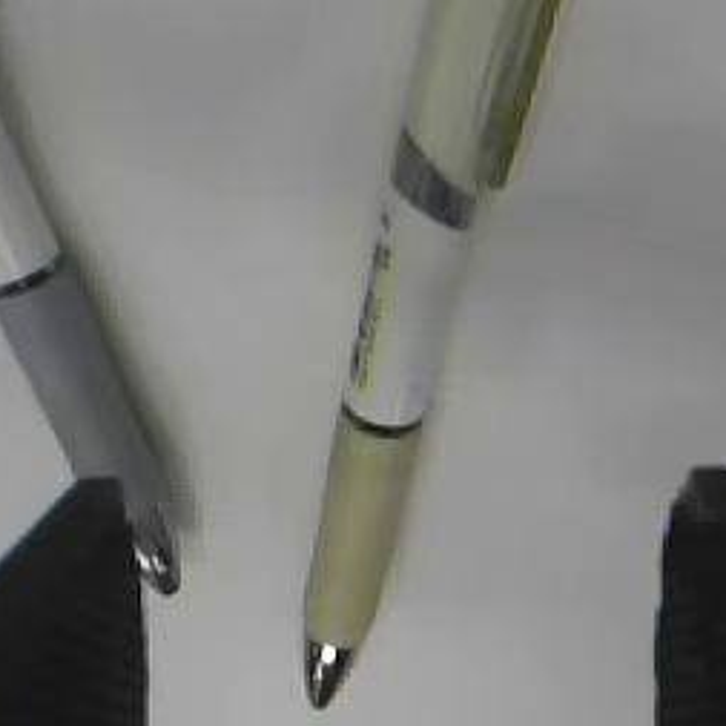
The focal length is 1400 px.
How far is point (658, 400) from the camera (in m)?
0.196
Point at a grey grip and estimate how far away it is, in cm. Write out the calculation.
Location: (58, 337)
Endpoints: (63, 453), (143, 413)
Size in the image = √((143 − 63)² + (453 − 413)²) = 89 px
Real size ≈ 1.2 cm
Distance from the camera = focal length × real size / size in the image = 1400 × 1.2 / 89 = 18.9 cm
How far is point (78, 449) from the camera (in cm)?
20.3
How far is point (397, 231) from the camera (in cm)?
18.1
